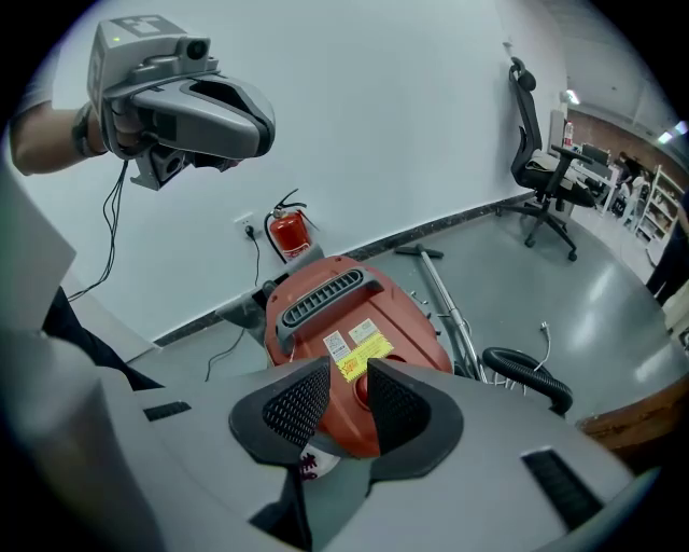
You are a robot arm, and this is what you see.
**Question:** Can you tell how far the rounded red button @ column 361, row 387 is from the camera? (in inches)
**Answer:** 5.5 inches, roughly.

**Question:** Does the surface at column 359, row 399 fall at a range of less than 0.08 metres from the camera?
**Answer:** no

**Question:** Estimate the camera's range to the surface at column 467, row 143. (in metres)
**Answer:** 0.602 metres, roughly.

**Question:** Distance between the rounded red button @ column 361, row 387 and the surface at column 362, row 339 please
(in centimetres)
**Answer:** It's about 5.1 centimetres.

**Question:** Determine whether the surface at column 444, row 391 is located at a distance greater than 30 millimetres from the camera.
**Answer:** yes

